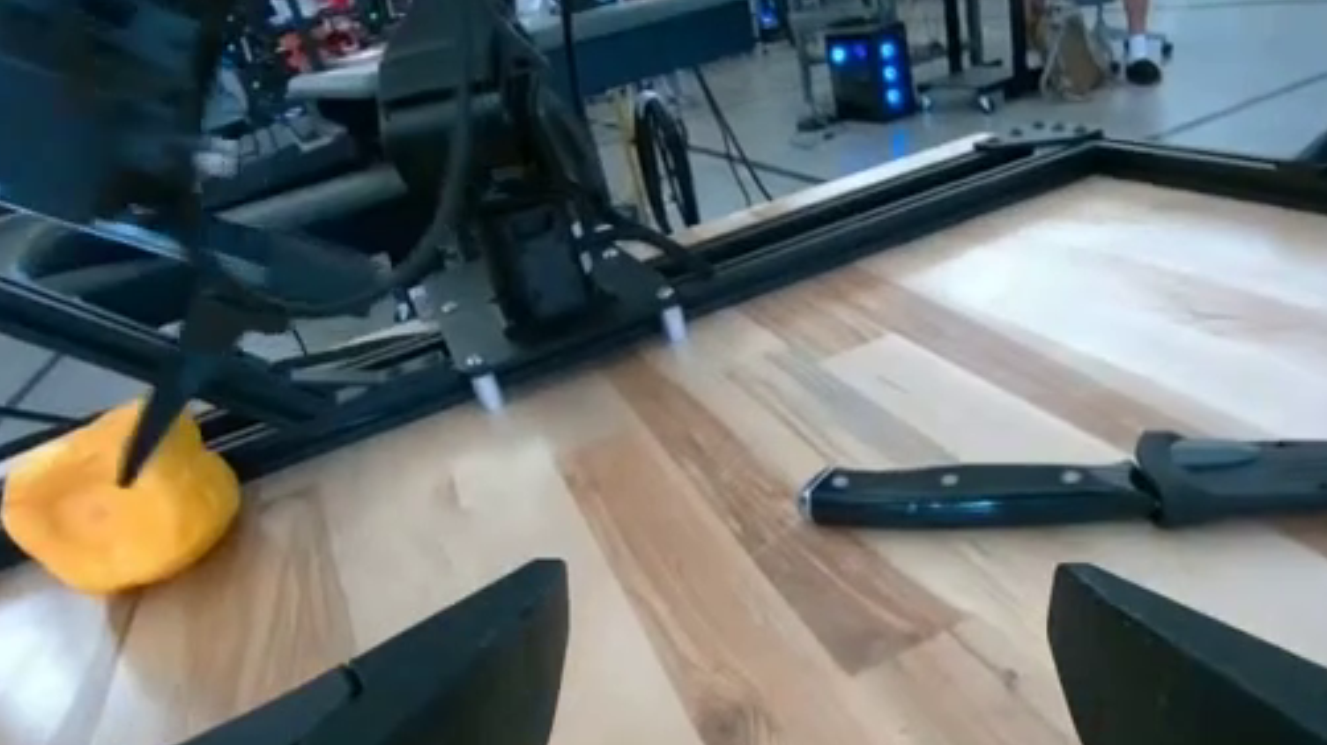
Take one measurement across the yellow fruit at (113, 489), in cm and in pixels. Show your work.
Physical size ≈ 6.9 cm
Edge pixels: (83, 426), (159, 583)
Size in pixels = √((159 − 83)² + (583 − 426)²) = 174 px
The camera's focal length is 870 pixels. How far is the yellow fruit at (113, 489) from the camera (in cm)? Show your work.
Distance = focal length × physical size ÷ size in pixels = 870 × 6.9 ÷ 174 = 34.5 cm
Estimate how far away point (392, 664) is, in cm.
7.6
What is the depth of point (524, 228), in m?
0.443
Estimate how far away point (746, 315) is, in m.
0.479
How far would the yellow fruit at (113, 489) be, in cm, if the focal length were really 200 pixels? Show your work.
Distance = focal length × physical size ÷ size in pixels = 200 × 6.9 ÷ 174 = 7.9 cm
